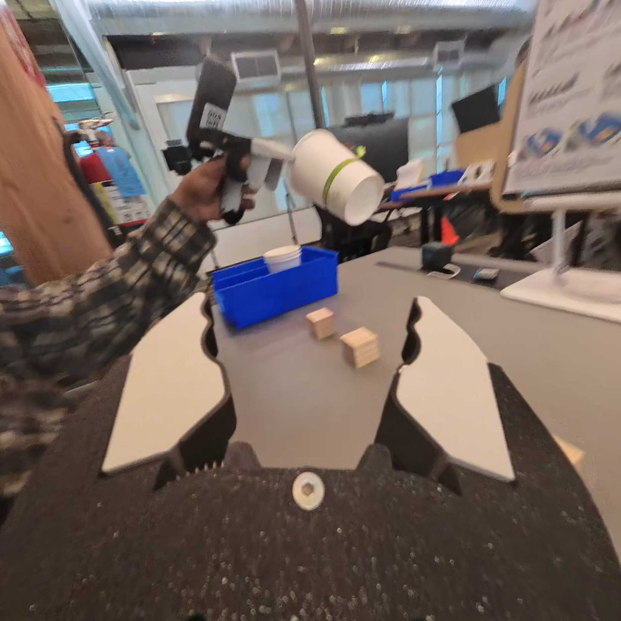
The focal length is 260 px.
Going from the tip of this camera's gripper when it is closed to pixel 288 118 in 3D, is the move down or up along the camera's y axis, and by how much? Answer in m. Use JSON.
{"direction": "up", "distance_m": 3.581}

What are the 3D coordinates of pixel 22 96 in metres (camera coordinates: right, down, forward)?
(-0.579, -0.430, 0.524)

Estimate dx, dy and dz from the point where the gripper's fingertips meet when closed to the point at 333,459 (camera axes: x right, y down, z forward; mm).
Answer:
(23, 157, 115)

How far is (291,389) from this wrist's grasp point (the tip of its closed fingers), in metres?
0.255

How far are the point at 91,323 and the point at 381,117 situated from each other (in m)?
5.116

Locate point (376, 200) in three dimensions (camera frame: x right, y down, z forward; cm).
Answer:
(8.8, -14.7, 34.9)

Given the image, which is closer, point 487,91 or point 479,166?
point 487,91

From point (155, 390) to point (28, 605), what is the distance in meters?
0.040

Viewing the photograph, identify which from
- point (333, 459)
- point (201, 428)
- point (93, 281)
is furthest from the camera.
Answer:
point (93, 281)

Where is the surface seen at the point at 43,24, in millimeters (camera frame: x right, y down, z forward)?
(-2878, -3080, 2805)

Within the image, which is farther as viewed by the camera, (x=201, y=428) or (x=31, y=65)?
(x=31, y=65)

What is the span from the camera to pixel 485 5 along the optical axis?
344.7cm

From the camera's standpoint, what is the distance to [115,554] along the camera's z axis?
41 mm

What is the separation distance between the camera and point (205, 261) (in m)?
4.919

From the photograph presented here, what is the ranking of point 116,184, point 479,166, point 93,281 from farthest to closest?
point 479,166 > point 116,184 > point 93,281

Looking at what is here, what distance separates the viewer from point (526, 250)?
242.4 centimetres

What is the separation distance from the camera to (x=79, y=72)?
317.5 centimetres

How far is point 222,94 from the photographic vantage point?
0.366 metres

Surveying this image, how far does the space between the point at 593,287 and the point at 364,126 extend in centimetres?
476.6

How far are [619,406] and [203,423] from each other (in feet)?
1.240

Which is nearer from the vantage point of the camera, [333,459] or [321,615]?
[321,615]

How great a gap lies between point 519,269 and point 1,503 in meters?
0.842

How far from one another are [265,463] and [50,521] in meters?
0.253

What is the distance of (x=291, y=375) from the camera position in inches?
15.62

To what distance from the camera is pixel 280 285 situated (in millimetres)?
583

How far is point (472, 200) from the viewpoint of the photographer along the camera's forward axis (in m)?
1.834

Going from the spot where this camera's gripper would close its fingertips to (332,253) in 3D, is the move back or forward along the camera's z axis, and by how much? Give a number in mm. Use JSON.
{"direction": "forward", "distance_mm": 500}
